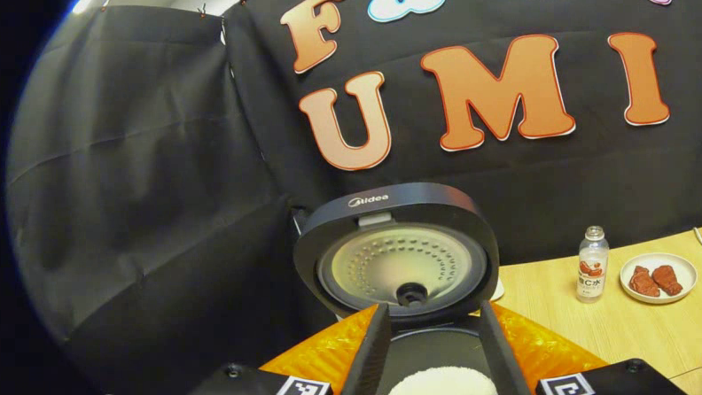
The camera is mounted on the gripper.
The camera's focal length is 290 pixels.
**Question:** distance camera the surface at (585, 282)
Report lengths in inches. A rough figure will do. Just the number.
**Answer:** 16

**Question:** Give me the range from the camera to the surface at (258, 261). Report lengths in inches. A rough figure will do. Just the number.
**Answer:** 35

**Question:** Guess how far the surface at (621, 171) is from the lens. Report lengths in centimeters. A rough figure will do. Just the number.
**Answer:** 45

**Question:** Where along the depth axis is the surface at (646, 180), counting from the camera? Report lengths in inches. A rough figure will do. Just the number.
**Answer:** 16

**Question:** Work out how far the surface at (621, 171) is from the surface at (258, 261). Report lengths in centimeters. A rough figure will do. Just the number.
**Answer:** 110

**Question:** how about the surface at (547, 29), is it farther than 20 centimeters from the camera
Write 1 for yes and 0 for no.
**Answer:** 1

